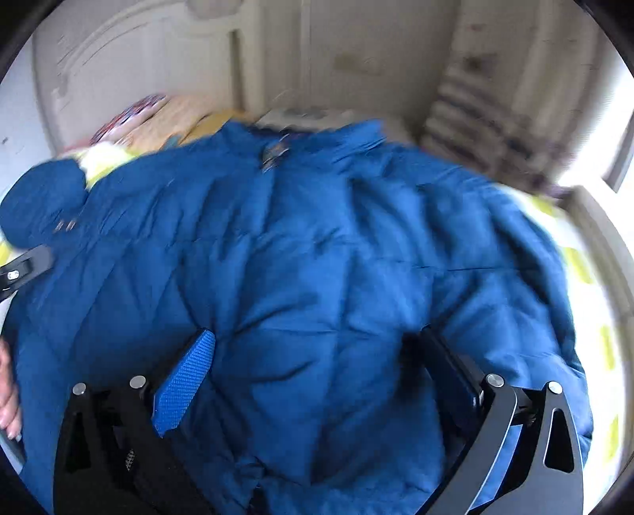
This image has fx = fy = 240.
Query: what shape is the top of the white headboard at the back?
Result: it's curved, like an arch.
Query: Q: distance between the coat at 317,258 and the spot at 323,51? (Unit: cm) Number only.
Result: 89.1
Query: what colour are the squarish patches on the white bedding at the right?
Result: yellow-green
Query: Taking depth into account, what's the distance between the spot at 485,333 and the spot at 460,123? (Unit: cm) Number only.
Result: 63.9
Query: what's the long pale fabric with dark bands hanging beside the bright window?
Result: it's a curtain.
